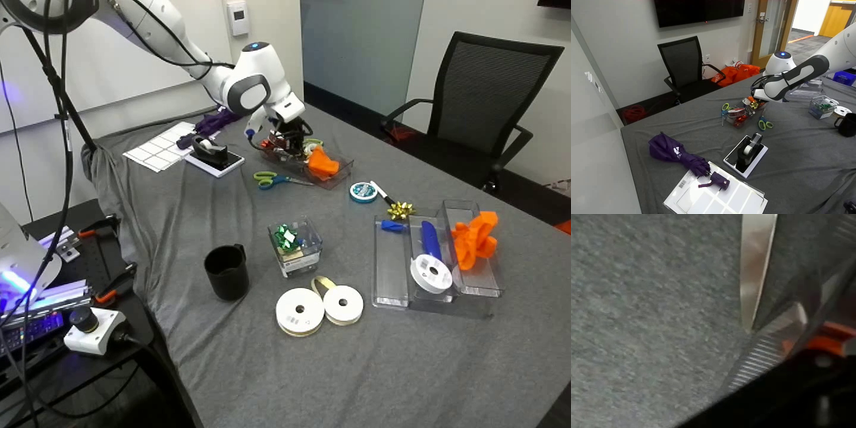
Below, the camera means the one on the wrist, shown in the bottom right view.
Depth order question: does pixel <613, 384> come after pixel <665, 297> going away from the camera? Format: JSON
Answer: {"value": true}
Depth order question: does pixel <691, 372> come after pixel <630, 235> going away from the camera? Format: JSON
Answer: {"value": true}
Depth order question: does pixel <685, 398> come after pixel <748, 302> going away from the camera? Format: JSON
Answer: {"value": true}
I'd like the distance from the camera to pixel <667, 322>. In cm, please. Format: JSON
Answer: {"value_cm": 25.1}
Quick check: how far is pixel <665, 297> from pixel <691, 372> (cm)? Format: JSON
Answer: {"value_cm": 5.2}
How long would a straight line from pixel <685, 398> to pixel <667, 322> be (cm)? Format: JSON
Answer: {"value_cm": 5.6}
